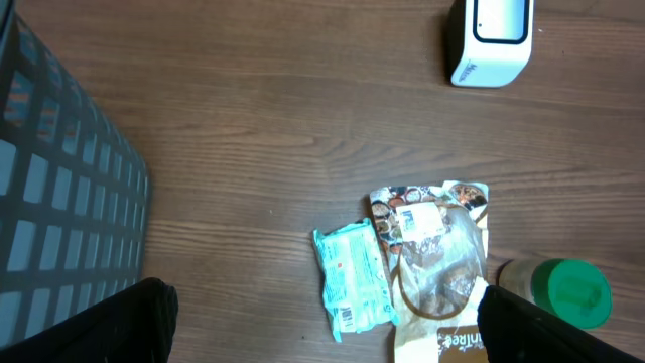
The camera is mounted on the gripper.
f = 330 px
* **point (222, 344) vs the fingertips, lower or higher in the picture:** lower
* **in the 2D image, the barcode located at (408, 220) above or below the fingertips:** above
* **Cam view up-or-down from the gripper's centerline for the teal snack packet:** down
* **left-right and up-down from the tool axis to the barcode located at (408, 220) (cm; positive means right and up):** +9.6, -13.0
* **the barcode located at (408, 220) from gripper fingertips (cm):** 29.4
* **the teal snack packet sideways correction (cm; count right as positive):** +3.7
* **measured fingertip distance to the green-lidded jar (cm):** 33.1
